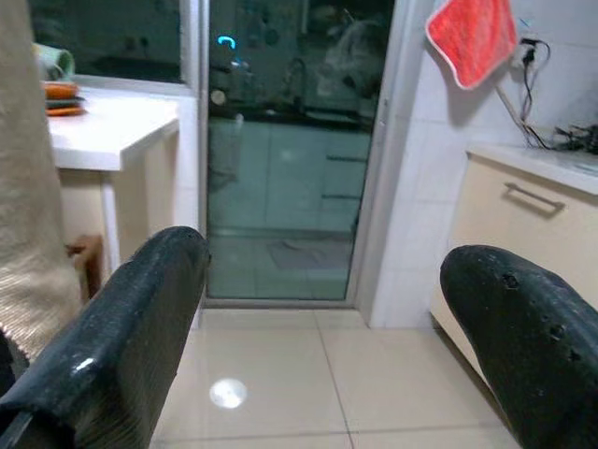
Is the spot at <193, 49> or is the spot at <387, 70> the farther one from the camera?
The spot at <387, 70>, it's more distant.
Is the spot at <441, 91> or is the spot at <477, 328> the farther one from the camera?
The farther one is the spot at <441, 91>.
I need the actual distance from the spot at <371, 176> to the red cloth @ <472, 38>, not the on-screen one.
Somewhere around 0.508 metres.
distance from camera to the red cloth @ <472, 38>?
It's 1.019 metres away.
